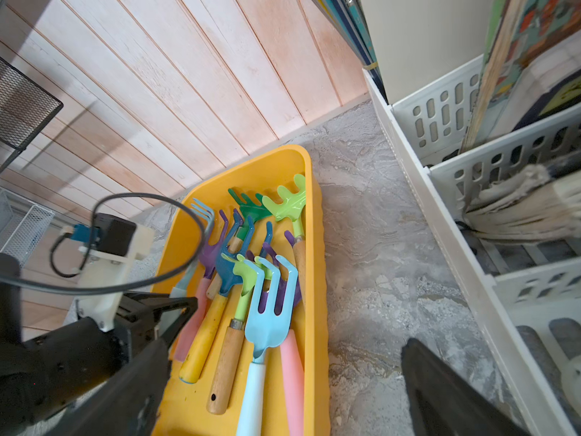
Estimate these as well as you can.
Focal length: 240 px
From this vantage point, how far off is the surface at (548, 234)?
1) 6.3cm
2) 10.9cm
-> 2)
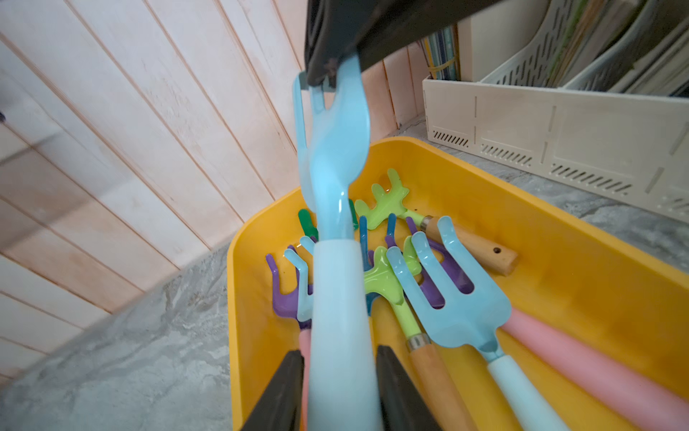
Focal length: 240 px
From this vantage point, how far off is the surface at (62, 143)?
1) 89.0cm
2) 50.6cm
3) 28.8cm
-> 3)
